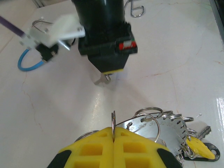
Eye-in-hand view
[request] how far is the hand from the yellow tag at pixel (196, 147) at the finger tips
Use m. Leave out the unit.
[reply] 0.130
